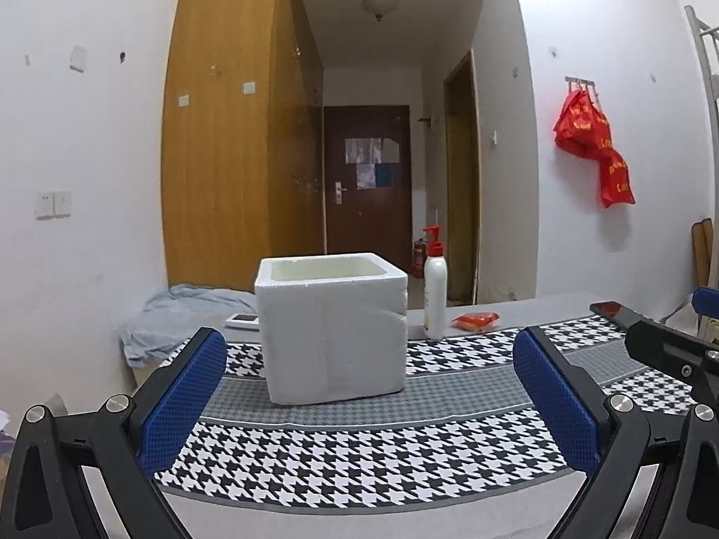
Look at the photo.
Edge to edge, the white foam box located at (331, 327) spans 18 centimetres.
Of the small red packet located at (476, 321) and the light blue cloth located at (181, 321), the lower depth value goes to the small red packet.
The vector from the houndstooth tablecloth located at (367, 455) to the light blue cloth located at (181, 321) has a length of 124 centimetres.
